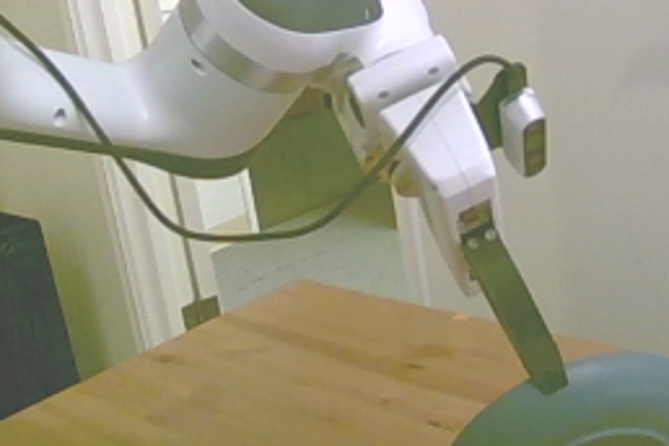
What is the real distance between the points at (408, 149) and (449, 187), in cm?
3.1
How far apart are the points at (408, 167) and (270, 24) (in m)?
0.125
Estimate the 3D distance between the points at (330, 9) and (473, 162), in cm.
13.6
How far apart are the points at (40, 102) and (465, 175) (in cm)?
24.7
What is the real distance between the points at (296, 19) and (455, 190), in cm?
14.0
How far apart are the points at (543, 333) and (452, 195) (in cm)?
10.4
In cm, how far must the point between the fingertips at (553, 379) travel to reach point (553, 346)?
2.0
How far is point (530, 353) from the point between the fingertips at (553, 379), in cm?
2.1
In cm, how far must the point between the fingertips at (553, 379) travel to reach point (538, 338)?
2.6
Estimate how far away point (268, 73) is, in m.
0.608
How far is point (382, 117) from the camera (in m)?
0.568
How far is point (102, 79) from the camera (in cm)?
62.5
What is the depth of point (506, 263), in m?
0.602
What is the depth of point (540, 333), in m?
0.591
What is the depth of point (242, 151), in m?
0.666
